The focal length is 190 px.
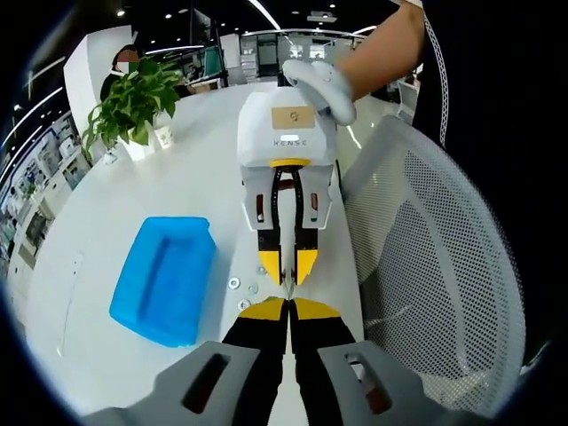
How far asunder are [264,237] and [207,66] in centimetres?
165.7

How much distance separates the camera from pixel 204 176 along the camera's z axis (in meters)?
0.382

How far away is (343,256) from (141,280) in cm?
29.7

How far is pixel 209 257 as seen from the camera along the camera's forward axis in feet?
0.768

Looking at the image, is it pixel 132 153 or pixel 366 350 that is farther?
pixel 132 153

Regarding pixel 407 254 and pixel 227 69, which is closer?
pixel 407 254

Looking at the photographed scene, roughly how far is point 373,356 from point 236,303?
194 mm

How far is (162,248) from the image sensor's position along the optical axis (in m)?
0.253

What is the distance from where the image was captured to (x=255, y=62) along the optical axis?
4.064 metres

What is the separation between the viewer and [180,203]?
32.7cm

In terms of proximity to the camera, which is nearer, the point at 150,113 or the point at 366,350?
the point at 366,350

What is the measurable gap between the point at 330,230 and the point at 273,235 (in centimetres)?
12.2

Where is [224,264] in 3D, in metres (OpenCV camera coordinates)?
(-0.087, 0.069, 0.242)

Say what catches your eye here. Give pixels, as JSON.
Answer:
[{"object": "dark ceiling", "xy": [231, 12]}]

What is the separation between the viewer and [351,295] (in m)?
0.207

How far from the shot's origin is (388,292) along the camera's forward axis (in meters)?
0.205

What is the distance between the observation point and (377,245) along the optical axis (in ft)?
0.835

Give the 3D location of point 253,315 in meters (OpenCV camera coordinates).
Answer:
(-0.017, 0.052, 0.085)
